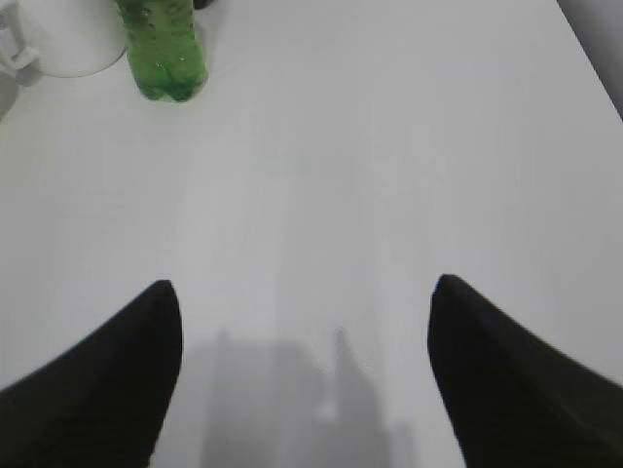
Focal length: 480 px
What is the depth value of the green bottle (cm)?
31.9

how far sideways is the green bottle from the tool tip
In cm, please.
left 9.0

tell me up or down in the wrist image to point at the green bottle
up

